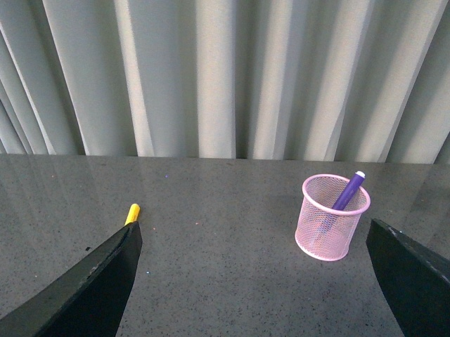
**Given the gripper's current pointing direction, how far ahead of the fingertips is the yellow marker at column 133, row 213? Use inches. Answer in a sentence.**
To be level with the yellow marker at column 133, row 213, the gripper must still advance 11.6 in.

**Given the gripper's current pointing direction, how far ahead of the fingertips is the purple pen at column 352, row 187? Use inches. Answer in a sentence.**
To be level with the purple pen at column 352, row 187, the gripper must still advance 9.8 in.

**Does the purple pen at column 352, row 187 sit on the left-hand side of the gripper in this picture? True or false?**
false

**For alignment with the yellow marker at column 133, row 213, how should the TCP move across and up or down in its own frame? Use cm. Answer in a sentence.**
The gripper should go 16.0 cm to the left and 22.4 cm down.

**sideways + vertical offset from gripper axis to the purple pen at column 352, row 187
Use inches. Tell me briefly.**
Move 6.7 in to the right and 5.7 in down.

